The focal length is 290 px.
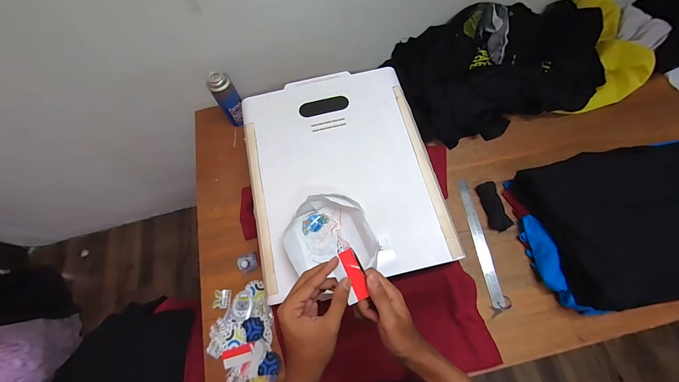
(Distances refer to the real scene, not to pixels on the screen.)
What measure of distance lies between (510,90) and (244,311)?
0.880 meters

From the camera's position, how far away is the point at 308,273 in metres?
0.382

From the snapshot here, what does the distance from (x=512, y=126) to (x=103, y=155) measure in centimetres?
178.6

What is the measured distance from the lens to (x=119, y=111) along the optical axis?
134.7 centimetres

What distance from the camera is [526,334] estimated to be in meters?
0.652

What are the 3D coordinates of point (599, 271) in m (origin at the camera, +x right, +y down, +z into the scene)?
(0.534, 0.165, 0.589)

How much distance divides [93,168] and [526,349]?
1.906 m

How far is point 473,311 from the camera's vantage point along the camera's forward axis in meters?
0.643

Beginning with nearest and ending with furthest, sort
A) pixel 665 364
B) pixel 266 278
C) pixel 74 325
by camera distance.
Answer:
pixel 266 278, pixel 665 364, pixel 74 325

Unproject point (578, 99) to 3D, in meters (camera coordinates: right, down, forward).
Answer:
(0.684, -0.261, 0.819)

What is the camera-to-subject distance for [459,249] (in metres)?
0.567

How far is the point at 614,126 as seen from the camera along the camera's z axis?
0.825 metres

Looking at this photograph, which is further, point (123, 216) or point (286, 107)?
point (123, 216)

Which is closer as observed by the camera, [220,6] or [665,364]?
[220,6]

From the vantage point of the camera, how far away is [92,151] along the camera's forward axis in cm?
139.9

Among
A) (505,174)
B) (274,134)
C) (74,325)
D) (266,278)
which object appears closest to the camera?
(266,278)

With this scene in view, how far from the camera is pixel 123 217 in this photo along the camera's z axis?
1625 mm

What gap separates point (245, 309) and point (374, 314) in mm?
413

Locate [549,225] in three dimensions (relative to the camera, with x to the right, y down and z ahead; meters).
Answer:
(0.485, 0.081, 0.662)

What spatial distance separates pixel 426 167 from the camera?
0.629 metres

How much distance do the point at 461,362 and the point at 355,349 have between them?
23.3 cm

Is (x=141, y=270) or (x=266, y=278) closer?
(x=266, y=278)

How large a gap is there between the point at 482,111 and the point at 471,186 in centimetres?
20.4
